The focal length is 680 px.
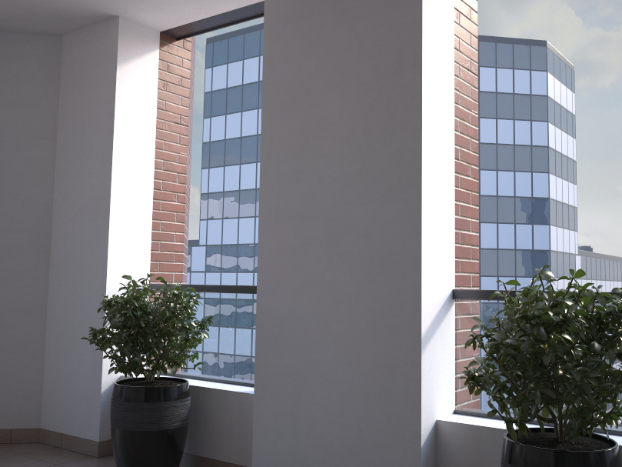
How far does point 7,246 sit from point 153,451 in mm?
2009

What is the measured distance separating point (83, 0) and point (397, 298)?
2.85m

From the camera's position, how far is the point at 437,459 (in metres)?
3.16

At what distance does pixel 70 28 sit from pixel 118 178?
1.21 meters

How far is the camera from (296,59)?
365 centimetres

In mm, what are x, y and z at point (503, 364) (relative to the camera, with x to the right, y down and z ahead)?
(769, 520, 2704)

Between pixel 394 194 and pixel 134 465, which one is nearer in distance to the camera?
pixel 394 194

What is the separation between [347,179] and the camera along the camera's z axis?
133 inches

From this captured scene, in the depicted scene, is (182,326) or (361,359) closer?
(361,359)

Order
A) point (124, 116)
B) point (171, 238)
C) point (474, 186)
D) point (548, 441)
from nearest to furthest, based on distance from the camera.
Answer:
point (548, 441), point (474, 186), point (124, 116), point (171, 238)

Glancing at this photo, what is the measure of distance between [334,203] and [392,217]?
0.35 m

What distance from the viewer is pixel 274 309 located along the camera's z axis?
3619 mm

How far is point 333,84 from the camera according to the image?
349 cm

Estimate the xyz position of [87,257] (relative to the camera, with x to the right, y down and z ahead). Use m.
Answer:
(-1.50, 0.16, 4.64)

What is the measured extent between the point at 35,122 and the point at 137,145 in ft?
2.75

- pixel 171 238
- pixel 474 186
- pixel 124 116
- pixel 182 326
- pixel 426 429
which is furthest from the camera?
pixel 171 238

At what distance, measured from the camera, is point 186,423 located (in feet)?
12.8

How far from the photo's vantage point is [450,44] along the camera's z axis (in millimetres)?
3437

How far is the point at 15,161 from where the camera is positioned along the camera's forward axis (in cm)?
491

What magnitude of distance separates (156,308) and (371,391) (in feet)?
4.40

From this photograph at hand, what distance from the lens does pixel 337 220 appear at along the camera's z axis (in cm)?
341

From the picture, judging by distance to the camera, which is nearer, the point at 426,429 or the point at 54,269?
the point at 426,429

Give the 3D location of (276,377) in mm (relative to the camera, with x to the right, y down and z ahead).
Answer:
(-179, 748, 3578)
